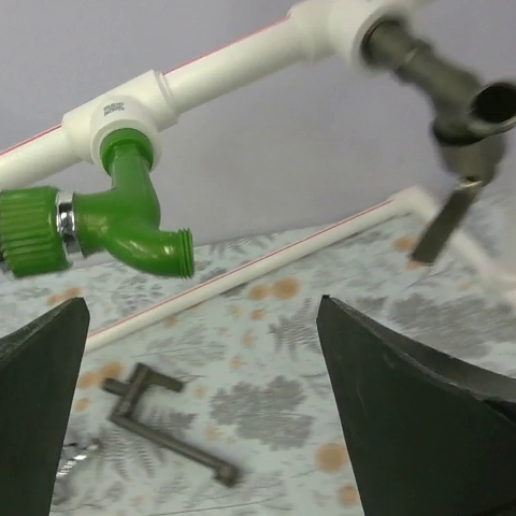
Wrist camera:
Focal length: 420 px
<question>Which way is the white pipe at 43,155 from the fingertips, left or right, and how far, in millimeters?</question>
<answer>94mm left</answer>
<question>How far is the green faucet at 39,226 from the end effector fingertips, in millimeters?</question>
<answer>Approximately 73mm</answer>
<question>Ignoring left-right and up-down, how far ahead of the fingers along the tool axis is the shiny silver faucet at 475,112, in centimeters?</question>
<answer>Approximately 6.1cm</answer>
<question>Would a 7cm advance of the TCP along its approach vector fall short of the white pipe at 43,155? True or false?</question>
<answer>True</answer>
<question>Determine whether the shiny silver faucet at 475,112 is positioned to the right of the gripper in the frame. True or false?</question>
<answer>True</answer>
